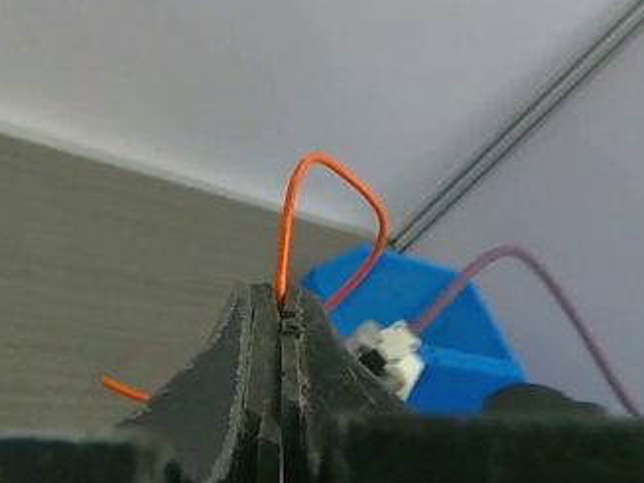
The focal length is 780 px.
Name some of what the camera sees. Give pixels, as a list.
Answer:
- orange cable (288,219)

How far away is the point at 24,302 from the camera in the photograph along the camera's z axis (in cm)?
67.4

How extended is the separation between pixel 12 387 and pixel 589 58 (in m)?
0.85

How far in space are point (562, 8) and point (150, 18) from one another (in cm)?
54.2

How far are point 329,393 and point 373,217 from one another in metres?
1.11

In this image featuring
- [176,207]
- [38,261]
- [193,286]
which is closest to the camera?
[38,261]

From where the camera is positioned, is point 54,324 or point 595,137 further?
point 595,137

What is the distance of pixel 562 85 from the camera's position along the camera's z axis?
1.09m

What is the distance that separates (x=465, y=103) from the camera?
1.08m

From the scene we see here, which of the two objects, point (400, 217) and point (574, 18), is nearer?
point (574, 18)

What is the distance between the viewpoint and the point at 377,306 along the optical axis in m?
1.00

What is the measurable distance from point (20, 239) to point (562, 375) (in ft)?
2.29

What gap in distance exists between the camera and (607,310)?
1.00m

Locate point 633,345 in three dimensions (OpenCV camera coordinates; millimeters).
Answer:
(384, 128, 971)

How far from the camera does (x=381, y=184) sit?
1.15 metres

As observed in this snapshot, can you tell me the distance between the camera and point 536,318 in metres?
1.07

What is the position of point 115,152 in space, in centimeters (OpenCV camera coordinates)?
(-24.6, -10.6, 90.8)

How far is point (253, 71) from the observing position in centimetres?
90.7
